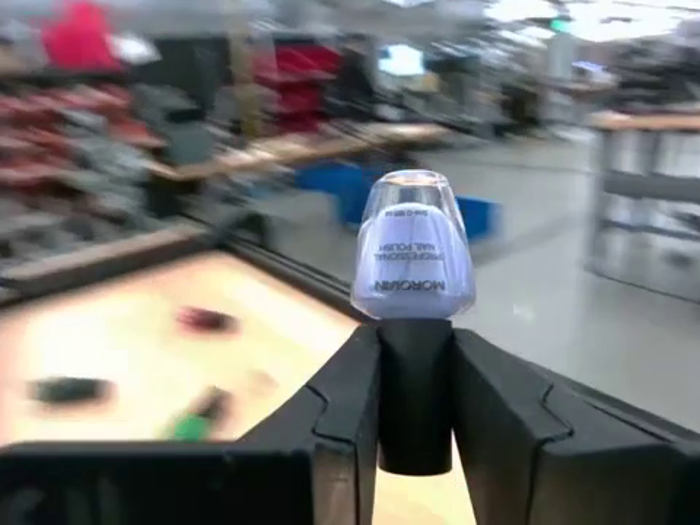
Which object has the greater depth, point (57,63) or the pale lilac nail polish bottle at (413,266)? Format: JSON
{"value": "point (57,63)"}
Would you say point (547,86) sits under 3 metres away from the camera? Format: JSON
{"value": false}
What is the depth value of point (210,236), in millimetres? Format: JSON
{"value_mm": 743}
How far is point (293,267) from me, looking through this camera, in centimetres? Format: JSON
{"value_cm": 60.5}
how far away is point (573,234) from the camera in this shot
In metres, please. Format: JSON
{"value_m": 3.195}
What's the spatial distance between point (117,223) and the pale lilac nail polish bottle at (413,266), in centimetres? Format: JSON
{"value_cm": 235.8}
